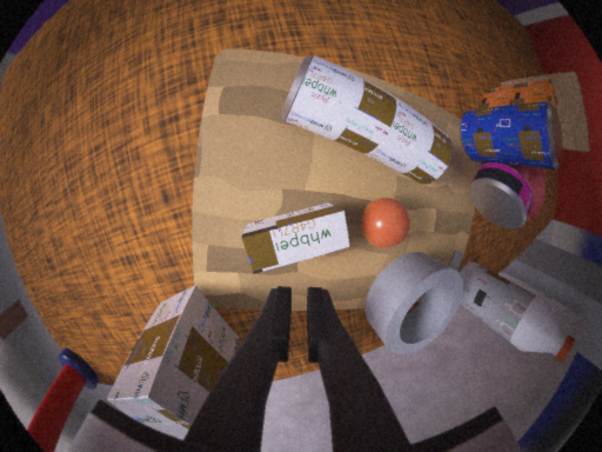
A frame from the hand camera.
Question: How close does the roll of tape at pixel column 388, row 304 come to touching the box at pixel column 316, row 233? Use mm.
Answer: 73 millimetres

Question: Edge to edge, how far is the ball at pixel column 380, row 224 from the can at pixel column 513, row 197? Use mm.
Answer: 111 millimetres

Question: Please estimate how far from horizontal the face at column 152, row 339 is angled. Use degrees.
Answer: 90 degrees

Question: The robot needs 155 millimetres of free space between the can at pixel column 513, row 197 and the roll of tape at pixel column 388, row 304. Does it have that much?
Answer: No

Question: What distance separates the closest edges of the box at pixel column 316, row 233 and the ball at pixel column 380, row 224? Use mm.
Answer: 20 millimetres

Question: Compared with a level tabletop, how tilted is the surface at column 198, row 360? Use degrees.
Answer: 90 degrees

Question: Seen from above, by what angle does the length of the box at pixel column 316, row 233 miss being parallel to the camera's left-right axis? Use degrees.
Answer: 13 degrees

